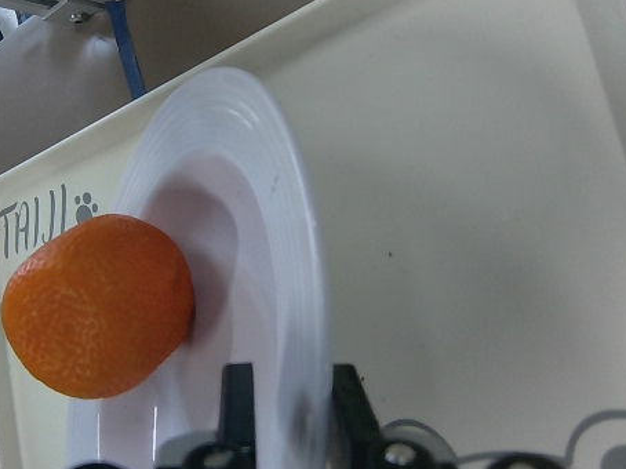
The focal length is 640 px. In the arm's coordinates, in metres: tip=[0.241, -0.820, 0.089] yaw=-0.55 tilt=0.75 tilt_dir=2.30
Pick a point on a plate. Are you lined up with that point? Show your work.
Plate: at (214, 177)
Spot straight below the gripper: (297, 406)
Offset right in the picture ≈ -0.068 m
Offset up in the picture ≈ 0.066 m
Picture right, in the arm's axes = (cos(yaw), sin(yaw)) = (cos(-0.55), sin(-0.55)) = (0.853, -0.523)
Picture up, in the arm's axes = (-sin(yaw), cos(yaw)) = (0.523, 0.853)
Move = offset right × picture right + offset up × picture up = -0.068 × (0.853, -0.523) + 0.066 × (0.523, 0.853) = (-0.023, 0.092) m
New position = tip + move = (0.241, -0.820) + (-0.023, 0.092) = (0.218, -0.728) m
Length of the move = √((-0.023)² + 0.092²) = 0.095 m
Lined up (within 0.02 m)? 0.095 ≥ 0.02, so no
